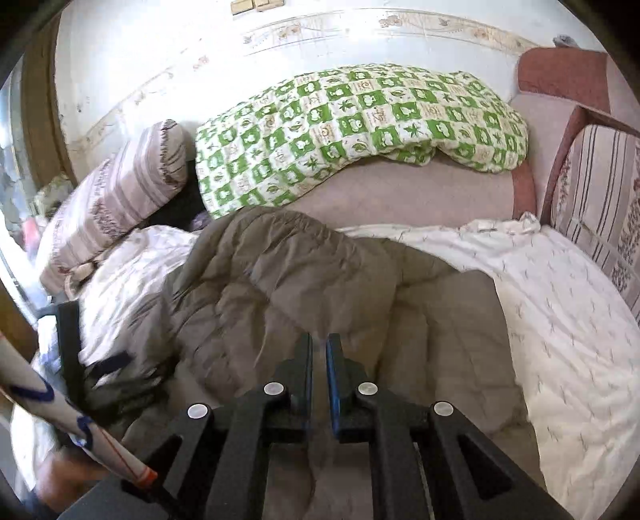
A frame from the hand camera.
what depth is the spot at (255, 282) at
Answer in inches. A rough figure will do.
approximately 9 inches
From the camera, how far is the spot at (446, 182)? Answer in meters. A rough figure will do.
approximately 0.42 meters
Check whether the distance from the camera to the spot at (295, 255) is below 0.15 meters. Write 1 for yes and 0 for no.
0
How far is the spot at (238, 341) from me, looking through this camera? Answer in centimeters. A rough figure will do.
approximately 19 centimeters
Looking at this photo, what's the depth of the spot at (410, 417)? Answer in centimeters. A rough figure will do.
approximately 6 centimeters
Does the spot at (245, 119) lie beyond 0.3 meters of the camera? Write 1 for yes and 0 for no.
1
